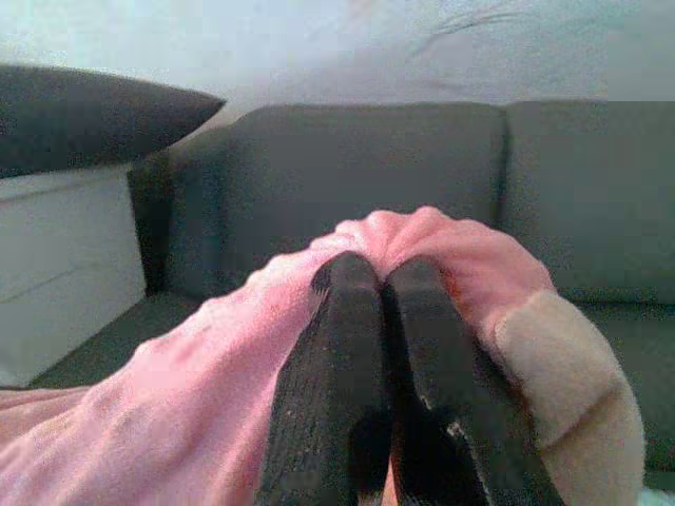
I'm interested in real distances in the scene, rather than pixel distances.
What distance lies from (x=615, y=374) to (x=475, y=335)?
0.023m

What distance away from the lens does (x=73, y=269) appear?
26.04 inches

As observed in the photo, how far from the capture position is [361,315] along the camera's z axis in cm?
6.8

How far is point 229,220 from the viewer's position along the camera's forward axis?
0.785 metres

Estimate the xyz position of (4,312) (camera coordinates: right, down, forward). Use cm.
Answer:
(-42.9, 8.2, 54.6)

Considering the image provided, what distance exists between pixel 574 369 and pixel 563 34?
0.890m

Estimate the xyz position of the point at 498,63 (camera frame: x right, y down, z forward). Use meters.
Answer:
(0.308, -0.354, 0.808)

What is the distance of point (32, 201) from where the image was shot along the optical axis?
581 millimetres

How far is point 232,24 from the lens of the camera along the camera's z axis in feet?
2.930

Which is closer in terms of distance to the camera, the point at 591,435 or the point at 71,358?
the point at 591,435

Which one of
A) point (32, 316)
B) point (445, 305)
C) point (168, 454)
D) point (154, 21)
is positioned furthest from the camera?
point (154, 21)

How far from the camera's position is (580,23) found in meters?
0.752

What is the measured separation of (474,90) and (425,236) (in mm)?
825

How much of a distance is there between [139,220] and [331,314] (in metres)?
0.861

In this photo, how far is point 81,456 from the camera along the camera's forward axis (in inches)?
3.82

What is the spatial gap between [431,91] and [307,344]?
0.876 meters

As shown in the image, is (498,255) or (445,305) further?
(498,255)

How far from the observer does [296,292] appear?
108 mm

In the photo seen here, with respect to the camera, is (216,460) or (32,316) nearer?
(216,460)

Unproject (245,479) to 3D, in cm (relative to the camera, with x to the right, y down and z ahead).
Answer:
(-1.8, 4.4, 8.2)

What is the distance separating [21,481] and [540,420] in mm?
115

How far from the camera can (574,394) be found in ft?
0.217

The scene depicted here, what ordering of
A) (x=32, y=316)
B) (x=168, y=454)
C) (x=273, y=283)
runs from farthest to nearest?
(x=32, y=316)
(x=273, y=283)
(x=168, y=454)
